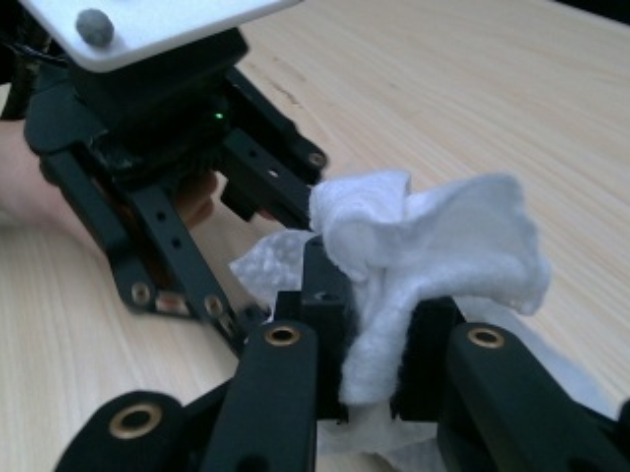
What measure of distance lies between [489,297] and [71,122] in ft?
0.44

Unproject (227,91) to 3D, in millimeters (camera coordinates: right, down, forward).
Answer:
(-34, -56, 164)

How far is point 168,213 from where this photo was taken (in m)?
0.14

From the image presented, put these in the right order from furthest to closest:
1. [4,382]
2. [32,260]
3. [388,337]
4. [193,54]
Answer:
[32,260]
[4,382]
[193,54]
[388,337]

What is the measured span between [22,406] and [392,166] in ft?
0.79

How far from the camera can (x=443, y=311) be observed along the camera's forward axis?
75 millimetres

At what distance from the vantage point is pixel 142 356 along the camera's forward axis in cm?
20.4

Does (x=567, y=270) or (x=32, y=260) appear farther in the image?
(x=32, y=260)

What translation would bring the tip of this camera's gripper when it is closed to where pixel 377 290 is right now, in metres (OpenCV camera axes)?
(0.003, 0.004, -0.031)

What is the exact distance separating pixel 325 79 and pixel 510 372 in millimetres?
351

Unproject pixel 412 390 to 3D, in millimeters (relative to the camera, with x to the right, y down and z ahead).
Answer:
(18, 28, 78)

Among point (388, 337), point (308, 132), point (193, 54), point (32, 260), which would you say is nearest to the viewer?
point (388, 337)

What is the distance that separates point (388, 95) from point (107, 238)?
27.6 centimetres

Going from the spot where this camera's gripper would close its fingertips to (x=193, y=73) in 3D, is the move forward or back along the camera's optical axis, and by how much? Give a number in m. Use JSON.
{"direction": "forward", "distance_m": 0.022}

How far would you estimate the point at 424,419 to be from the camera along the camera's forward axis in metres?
0.08

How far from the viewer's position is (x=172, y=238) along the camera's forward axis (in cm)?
13.9

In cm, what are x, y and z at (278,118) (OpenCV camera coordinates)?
(-1.4, -4.6, 16.7)

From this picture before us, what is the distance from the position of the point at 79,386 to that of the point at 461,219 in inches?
7.52

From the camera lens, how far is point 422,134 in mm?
311

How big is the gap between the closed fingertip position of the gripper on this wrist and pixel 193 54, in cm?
8.2

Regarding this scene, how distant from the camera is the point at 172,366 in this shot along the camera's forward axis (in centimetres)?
20.0

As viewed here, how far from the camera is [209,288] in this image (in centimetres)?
13.8

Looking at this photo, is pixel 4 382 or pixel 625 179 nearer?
pixel 4 382

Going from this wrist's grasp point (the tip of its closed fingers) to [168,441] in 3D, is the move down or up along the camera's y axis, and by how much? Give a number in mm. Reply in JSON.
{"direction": "down", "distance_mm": 19}

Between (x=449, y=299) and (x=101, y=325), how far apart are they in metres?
0.20

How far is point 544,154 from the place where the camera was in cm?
28.8
